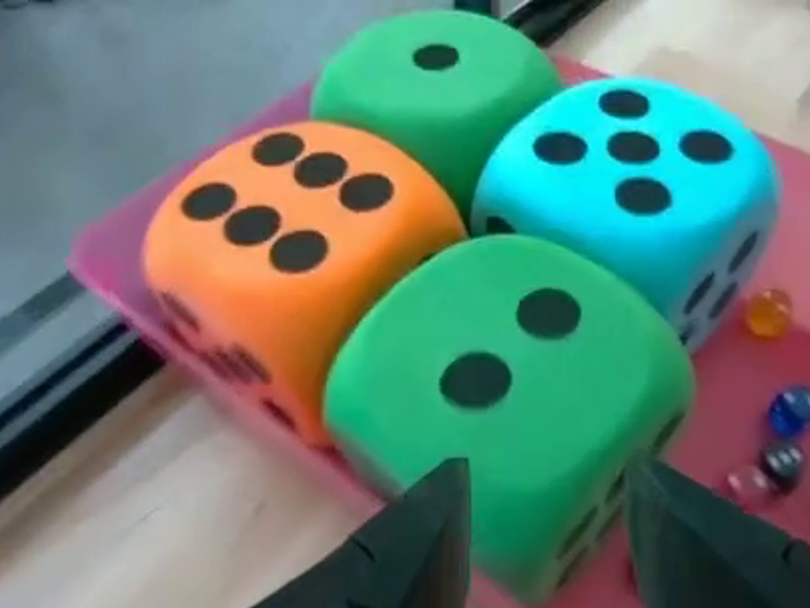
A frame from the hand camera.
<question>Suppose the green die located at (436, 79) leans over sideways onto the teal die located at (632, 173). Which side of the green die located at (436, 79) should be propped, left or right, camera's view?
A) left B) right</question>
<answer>B</answer>
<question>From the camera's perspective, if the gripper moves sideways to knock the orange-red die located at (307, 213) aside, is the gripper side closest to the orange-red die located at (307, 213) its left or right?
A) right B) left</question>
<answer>B</answer>
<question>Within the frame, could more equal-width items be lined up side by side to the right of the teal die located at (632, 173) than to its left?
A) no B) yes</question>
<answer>A</answer>
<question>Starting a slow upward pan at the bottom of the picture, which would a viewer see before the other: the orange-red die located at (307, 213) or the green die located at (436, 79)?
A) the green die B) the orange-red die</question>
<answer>B</answer>
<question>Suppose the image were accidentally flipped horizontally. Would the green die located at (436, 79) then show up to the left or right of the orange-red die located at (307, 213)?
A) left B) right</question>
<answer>A</answer>
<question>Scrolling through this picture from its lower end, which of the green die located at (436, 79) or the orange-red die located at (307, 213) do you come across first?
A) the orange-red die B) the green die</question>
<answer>A</answer>
